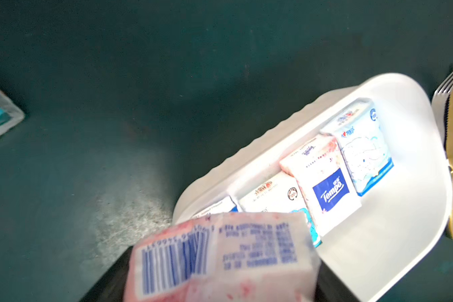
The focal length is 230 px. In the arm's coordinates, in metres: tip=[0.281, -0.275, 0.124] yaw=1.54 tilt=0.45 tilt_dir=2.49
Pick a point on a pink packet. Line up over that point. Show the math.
Pink packet: pixel (222, 252)
Where the gripper would land: (220, 261)
Error right in the picture ≈ -0.007 m
Error up in the picture ≈ 0.021 m
Picture right, in the arm's axes = (cos(yaw), sin(yaw)) = (cos(1.54), sin(1.54)) = (0.031, 1.000)
Picture up, in the arm's axes = (-sin(yaw), cos(yaw)) = (-1.000, 0.031)
Move = error right × picture right + error up × picture up = -0.007 × (0.031, 1.000) + 0.021 × (-1.000, 0.031) = (-0.021, -0.006) m
Goal = tip + move = (0.281, -0.275) + (-0.021, -0.006) = (0.260, -0.281) m
Distance to move = √((-0.021)² + (-0.006)²) = 0.022 m
Lined up already (within 0.02 m)? 0.022 ≥ 0.02, so no
